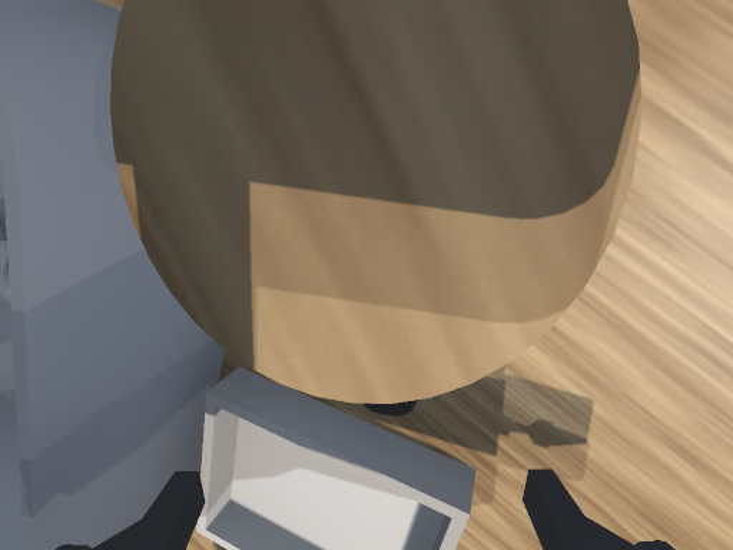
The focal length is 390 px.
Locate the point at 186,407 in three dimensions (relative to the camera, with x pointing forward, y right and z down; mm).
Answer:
(163, -74, 55)

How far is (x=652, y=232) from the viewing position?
0.348 ft

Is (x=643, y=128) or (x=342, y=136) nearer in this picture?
(x=342, y=136)

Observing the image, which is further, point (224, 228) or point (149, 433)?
point (149, 433)

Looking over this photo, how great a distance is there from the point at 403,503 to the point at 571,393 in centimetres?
8.1

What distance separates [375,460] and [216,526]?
98mm

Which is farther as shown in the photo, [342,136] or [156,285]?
[156,285]

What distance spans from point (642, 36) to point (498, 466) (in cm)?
13.6

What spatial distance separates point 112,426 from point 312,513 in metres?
0.098

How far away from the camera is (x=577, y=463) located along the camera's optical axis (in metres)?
0.131

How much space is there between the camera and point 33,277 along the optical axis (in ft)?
0.271

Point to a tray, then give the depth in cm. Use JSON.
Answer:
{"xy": [312, 490], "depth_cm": 17.3}

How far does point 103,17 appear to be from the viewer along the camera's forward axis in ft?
0.310

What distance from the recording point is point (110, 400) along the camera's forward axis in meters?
0.119

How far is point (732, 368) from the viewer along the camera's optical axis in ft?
0.355

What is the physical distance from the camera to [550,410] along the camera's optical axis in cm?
12.9

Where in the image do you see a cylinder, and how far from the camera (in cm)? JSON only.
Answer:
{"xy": [375, 176], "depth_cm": 4.0}

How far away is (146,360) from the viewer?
5.00 inches

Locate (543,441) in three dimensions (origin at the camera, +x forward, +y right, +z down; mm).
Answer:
(133, 60, 56)
